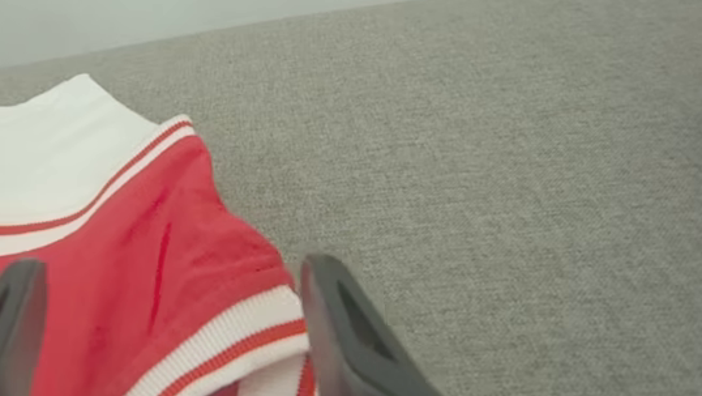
**Question:** I want the depth gap: how far behind the point at <671, 191> is the point at <457, 96> (metres)?
**Answer:** around 0.048 meters

**Question:** distance from camera to the point at <292, 330> (metres)?
**Answer:** around 0.137 meters

**Question:** Distance of the point at <161, 335> from the lens (metres)?
**Answer:** around 0.136 meters

**Question:** Is it the point at <251, 140> or the point at <76, 367> that's closer to the camera?
**Answer:** the point at <76, 367>

